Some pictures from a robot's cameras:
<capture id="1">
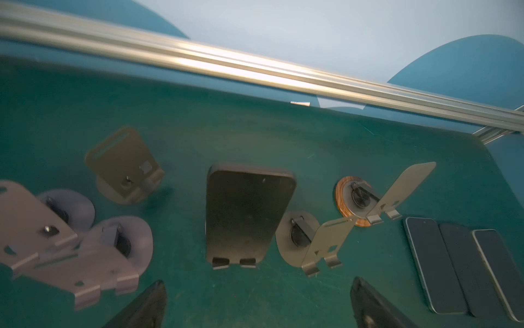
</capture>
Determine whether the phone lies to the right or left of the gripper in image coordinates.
Right.
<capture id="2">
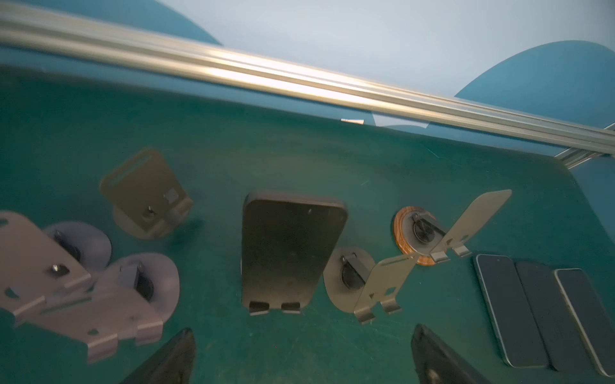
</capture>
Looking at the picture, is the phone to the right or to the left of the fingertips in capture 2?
Right.
